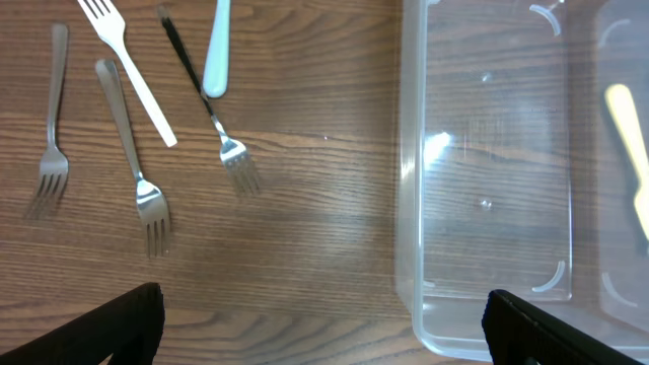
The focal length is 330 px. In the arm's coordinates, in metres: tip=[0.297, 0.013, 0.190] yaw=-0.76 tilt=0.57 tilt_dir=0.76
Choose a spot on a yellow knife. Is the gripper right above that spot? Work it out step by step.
Yellow knife: pixel (619, 96)
Spot straight below the gripper: (317, 247)
Gap right in the image ≈ 0.286 m
Gap up in the image ≈ 0.142 m
Image right, in the arm's axes = (cos(yaw), sin(yaw)) = (cos(-0.76), sin(-0.76)) = (0.725, -0.689)
Image up, in the arm's axes = (-sin(yaw), cos(yaw)) = (0.689, 0.725)
Move = gap right * image right + gap up * image up = 0.286 * (0.725, -0.689) + 0.142 * (0.689, 0.725) = (0.305, -0.094) m
New position = tip + move = (0.297, 0.013) + (0.305, -0.094) = (0.602, -0.081) m
Length of the move = sqrt(0.305^2 + (-0.094)^2) = 0.319 m
Lined up (within 0.02 m)? 0.319 >= 0.02, so no
